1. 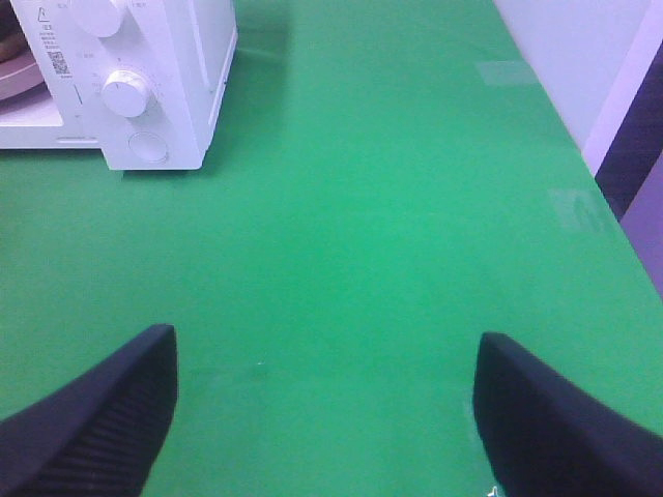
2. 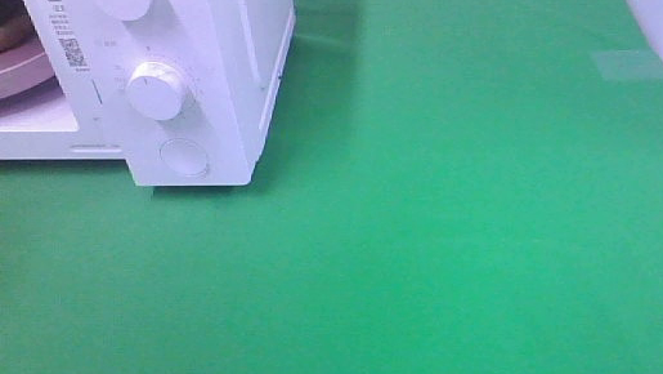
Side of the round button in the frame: left.
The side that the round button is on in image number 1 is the left.
